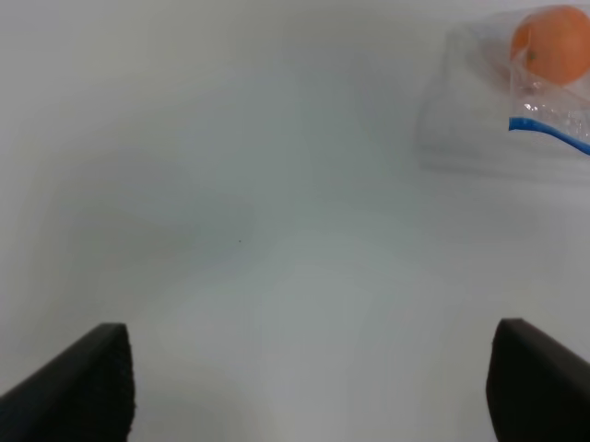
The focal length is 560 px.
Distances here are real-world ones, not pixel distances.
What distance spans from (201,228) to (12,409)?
36.3cm

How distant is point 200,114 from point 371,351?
241 mm

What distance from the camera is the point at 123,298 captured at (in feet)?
1.40

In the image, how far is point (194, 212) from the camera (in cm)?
45.0

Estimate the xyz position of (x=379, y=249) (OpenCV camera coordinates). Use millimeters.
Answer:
(64, 20, 447)

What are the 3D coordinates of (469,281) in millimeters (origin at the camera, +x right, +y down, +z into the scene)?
(134, 45, 442)

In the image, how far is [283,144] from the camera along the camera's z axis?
18.66 inches

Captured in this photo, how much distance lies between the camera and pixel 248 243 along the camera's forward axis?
1.457 ft

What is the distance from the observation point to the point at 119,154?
0.46 metres

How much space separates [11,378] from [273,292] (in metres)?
0.20

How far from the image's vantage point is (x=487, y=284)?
0.44 meters

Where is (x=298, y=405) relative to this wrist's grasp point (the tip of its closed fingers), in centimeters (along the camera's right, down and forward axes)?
(-0.5, 9.9, 27.6)

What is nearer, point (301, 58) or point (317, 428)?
point (317, 428)

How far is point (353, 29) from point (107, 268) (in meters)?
0.30

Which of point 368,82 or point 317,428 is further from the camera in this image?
point 368,82

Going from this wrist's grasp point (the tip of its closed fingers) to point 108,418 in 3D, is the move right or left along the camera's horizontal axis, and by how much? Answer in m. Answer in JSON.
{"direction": "left", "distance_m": 0.040}

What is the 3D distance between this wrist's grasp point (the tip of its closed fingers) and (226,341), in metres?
0.30

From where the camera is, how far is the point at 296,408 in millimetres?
399

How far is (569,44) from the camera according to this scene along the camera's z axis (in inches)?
17.38

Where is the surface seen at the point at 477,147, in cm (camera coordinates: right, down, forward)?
(15.2, -6.6, 48.2)

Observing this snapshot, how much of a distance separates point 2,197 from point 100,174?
77mm

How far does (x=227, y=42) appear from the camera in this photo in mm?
504

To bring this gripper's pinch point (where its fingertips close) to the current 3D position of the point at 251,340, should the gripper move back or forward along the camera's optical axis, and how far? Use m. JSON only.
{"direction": "forward", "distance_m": 0.294}

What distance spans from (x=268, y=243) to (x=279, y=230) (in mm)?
14
